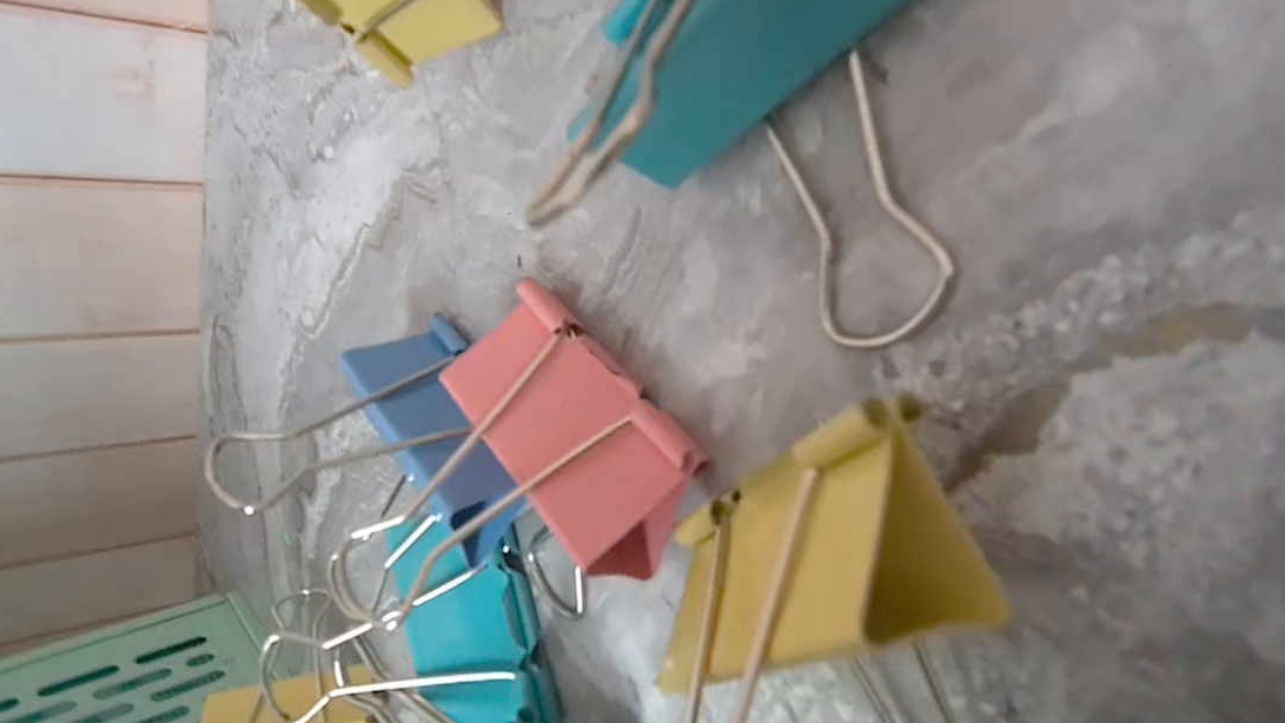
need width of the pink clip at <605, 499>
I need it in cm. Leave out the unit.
2.5

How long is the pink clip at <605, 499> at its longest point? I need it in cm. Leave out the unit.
5.1

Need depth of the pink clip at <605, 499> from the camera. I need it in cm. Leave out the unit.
13.0

